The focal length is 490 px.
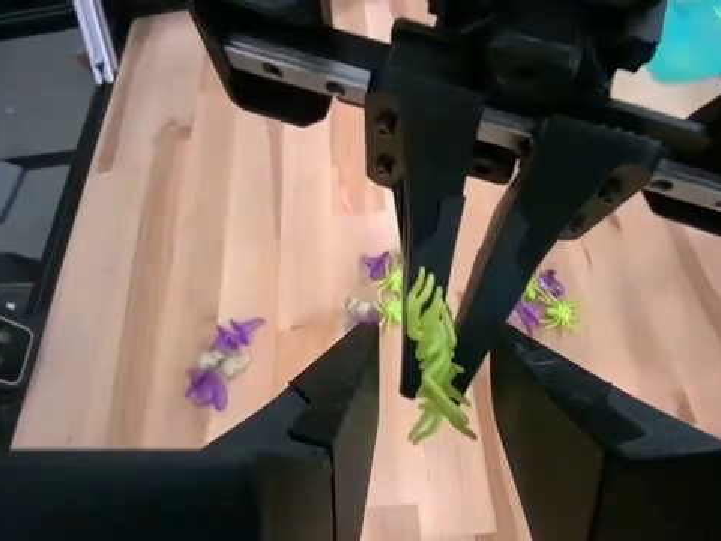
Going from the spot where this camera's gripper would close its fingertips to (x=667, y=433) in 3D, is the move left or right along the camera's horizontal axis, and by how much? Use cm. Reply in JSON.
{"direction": "right", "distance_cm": 2.0}

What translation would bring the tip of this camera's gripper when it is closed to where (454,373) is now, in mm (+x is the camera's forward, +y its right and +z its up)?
(8, 3, -7)

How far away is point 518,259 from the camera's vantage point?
0.385 feet

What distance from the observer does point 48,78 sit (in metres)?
1.996

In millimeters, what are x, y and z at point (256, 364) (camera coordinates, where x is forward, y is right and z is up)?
(347, -72, -66)

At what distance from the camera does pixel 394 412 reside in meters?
0.314

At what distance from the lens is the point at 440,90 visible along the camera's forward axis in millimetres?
113

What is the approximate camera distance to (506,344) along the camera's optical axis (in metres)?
0.092

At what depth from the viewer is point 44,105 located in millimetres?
1915

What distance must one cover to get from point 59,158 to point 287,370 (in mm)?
1767

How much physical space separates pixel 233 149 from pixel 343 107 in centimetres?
10.9

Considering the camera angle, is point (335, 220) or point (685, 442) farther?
point (335, 220)

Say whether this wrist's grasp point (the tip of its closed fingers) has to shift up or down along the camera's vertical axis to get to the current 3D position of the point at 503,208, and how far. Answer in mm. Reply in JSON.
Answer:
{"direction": "up", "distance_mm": 35}

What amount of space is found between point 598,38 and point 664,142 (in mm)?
35

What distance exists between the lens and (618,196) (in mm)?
122

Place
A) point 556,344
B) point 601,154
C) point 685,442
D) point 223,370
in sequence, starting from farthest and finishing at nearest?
point 223,370 → point 556,344 → point 601,154 → point 685,442

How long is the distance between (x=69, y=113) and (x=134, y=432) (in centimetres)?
189.5

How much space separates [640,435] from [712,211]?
0.425ft

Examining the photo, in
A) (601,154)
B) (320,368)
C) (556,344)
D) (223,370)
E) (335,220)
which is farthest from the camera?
(335,220)

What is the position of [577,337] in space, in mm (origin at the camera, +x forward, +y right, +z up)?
(314, 145, -45)

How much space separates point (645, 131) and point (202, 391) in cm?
30.8

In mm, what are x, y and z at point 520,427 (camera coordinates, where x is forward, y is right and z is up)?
(84, 28, -28)

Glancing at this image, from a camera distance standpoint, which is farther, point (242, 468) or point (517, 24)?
point (517, 24)

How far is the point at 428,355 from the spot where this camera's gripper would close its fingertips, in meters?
0.008

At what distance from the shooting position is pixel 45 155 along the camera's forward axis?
1.766 m

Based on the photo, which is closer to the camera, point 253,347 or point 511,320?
point 511,320

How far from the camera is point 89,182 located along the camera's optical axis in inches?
18.33
